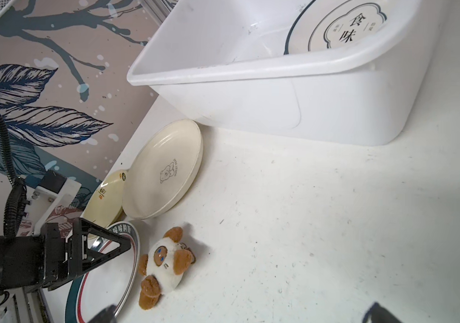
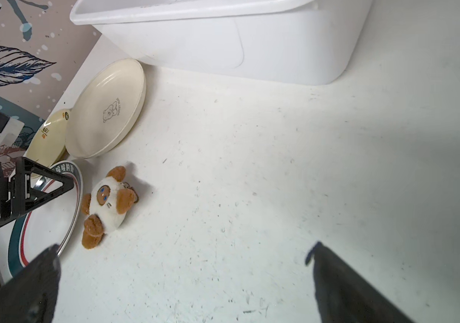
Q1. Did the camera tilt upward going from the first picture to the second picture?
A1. no

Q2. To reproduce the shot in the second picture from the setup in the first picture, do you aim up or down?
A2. down

